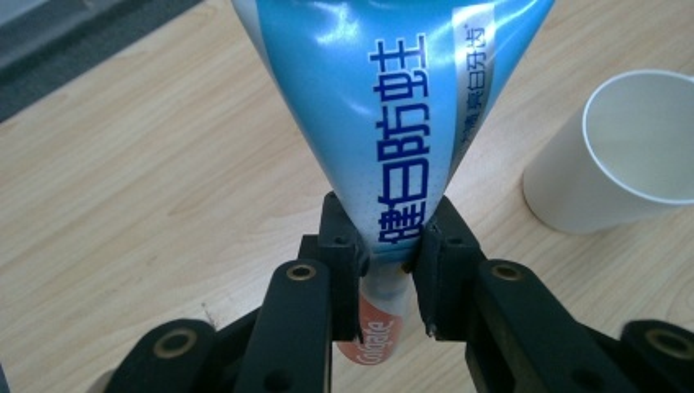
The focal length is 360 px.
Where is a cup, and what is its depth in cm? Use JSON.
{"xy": [622, 154], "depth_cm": 24.7}
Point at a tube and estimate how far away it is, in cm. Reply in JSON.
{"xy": [393, 105], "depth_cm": 6.8}
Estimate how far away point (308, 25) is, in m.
0.063
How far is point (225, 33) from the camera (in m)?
0.347
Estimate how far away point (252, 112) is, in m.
0.317
